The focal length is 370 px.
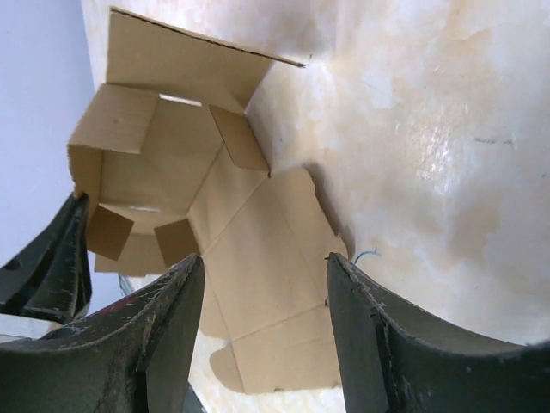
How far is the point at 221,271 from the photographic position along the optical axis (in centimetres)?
32.6

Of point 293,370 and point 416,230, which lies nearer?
point 416,230

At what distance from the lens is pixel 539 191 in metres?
0.120

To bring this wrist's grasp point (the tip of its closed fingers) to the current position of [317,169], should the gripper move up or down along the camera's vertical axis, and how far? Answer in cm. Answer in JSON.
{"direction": "up", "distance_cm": 4.3}

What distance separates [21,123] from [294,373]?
2.309 feet

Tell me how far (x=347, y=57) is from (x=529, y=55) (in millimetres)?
79

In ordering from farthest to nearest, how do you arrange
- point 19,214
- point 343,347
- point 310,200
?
point 19,214 > point 310,200 > point 343,347

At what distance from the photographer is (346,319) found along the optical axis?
0.368 ft

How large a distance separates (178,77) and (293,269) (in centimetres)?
13.6

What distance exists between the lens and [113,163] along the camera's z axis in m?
0.294

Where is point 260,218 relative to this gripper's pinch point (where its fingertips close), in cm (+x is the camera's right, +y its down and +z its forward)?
(-0.6, -1.3, 11.2)

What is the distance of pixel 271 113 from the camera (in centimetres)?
23.7

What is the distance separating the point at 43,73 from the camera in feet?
2.234

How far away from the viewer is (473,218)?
0.140m

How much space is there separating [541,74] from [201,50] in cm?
15.3

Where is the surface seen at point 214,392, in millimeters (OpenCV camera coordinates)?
(-76, 234, 464)

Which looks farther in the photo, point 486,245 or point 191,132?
point 191,132

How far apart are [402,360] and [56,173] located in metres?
0.830

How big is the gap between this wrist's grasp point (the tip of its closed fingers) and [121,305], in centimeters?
6.7

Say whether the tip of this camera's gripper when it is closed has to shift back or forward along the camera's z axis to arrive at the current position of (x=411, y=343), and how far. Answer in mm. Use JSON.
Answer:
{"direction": "back", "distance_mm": 85}

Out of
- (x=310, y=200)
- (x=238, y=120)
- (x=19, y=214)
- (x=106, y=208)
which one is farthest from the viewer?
(x=19, y=214)

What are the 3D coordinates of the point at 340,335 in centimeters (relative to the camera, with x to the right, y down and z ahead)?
(2.2, 4.3, 12.3)

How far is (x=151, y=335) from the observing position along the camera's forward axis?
0.083 metres

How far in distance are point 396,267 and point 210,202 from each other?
187 mm

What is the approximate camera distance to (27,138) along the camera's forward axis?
2.296ft

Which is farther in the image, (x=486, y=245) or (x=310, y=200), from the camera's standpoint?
(x=310, y=200)

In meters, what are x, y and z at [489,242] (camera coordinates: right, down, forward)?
(0.080, 0.013, 0.137)
